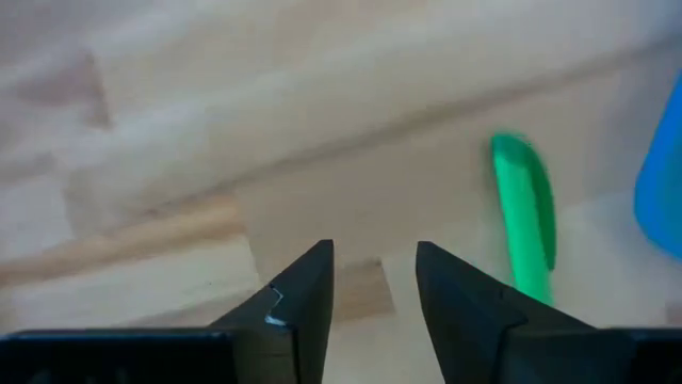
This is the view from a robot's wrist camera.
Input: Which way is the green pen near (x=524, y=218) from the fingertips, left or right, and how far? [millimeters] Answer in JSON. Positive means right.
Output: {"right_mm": 59}
